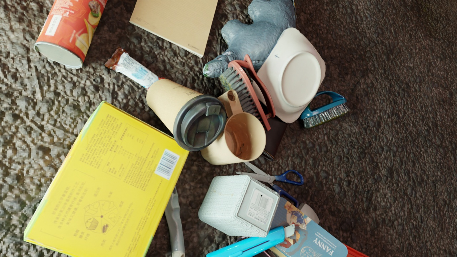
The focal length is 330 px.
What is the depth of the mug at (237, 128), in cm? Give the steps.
Edges: (233, 90), (233, 163)
Physical size across the line of sight ≈ 13.3 cm
Size in pixels = 163 - 90 = 73 px
Depth = focal length × physical size / size in pixels = 330 × 13.3 / 73 = 60.1 cm
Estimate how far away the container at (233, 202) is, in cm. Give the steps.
Edges: (206, 193), (272, 222)
Physical size across the line of sight ≈ 12.5 cm
Size in pixels = √((272 - 206)² + (222 - 193)²) = 72 px
Depth = focal length × physical size / size in pixels = 330 × 12.5 / 72 = 57.3 cm
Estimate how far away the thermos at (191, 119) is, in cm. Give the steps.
Edges: (157, 79), (208, 145)
Physical size across the line of sight ≈ 13.5 cm
Size in pixels = √((208 - 157)² + (145 - 79)²) = 83 px
Depth = focal length × physical size / size in pixels = 330 × 13.5 / 83 = 53.7 cm
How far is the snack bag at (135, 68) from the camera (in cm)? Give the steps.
Edges: (111, 55), (150, 85)
Physical size across the line of sight ≈ 8.5 cm
Size in pixels = √((150 - 111)² + (85 - 55)²) = 49 px
Depth = focal length × physical size / size in pixels = 330 × 8.5 / 49 = 57.2 cm
